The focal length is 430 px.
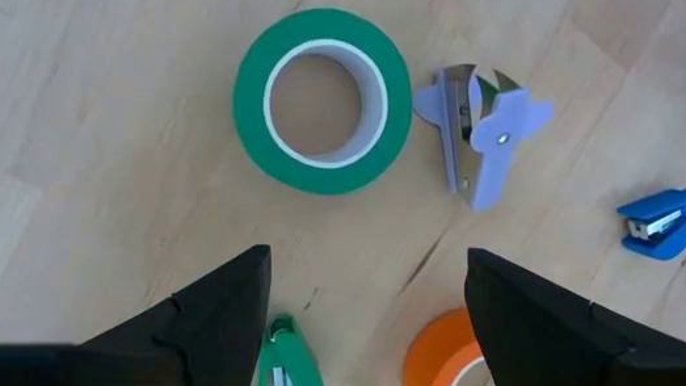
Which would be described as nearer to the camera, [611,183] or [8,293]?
[8,293]

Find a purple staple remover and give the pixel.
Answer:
(479, 134)

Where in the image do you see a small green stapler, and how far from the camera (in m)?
[290, 384], 0.170 m

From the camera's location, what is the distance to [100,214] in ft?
0.485

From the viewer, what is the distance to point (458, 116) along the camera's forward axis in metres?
0.162

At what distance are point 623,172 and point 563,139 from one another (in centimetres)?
4.1

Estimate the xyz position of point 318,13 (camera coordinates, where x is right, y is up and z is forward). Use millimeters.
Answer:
(-8, 57, 135)

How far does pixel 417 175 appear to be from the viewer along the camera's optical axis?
0.587ft

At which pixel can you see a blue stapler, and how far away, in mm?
(663, 218), 204 mm

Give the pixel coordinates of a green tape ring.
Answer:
(323,100)

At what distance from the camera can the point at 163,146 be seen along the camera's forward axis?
149 millimetres

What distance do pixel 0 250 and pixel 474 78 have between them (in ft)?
0.575

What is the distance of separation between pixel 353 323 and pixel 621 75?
0.543 feet

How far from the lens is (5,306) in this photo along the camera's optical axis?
0.145m

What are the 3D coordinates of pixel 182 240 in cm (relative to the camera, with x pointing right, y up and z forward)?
(-6.0, -1.8, 15.8)

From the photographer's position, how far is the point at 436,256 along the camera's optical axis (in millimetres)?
189

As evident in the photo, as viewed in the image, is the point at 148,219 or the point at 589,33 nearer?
the point at 148,219

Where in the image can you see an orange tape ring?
(454,370)

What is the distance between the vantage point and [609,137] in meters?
0.202

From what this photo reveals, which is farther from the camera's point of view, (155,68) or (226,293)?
(155,68)

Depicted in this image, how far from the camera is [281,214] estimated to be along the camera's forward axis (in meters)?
0.166

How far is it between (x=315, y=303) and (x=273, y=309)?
0.018 meters
